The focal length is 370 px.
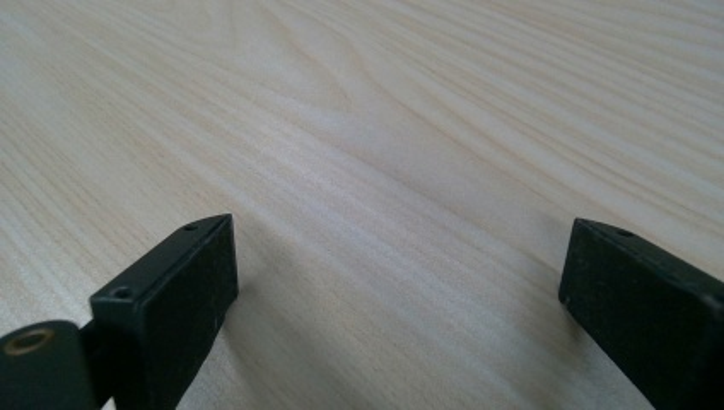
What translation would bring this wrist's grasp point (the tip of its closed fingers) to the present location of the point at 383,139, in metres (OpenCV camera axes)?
(-0.002, -0.028, 0.011)

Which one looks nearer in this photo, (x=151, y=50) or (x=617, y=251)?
(x=617, y=251)

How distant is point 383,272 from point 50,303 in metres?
0.089

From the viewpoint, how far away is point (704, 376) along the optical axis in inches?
2.19

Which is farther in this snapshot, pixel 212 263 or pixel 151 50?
pixel 151 50

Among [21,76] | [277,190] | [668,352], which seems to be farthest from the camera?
[21,76]

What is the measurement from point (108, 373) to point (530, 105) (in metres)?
0.137

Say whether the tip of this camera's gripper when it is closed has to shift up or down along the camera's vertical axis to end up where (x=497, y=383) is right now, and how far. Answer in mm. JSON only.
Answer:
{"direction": "down", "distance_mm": 36}

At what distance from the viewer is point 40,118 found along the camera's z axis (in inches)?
5.04

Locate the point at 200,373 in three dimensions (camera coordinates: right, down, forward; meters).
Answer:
(-0.039, 0.041, 0.090)

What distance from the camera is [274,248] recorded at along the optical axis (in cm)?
10.6

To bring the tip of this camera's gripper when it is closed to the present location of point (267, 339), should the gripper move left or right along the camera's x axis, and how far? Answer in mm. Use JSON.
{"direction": "left", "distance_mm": 33}

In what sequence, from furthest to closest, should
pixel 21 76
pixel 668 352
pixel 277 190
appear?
1. pixel 21 76
2. pixel 277 190
3. pixel 668 352

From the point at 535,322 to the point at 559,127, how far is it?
0.224 feet

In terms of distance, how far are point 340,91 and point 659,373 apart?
0.378 ft

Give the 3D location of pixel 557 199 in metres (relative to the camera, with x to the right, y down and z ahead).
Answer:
(0.060, -0.002, 0.113)

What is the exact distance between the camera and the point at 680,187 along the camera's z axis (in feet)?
0.376

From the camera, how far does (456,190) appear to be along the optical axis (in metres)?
0.114

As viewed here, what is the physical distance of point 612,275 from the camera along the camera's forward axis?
7.1 centimetres

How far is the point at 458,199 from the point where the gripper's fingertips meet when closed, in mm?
22

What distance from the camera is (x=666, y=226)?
10.8 cm

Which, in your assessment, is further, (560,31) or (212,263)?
(560,31)

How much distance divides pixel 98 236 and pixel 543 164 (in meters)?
0.138

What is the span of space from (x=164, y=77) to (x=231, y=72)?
25 millimetres

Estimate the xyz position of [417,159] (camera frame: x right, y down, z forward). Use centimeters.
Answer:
(1.8, -1.4, 12.0)

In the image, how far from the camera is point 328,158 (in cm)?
12.0

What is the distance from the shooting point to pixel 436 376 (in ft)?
0.294
